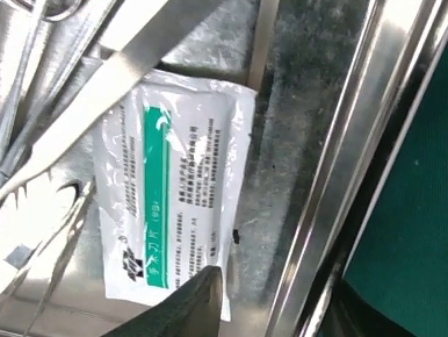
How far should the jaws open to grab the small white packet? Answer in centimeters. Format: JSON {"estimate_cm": 4.7}
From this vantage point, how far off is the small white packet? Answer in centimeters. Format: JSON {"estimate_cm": 14.2}
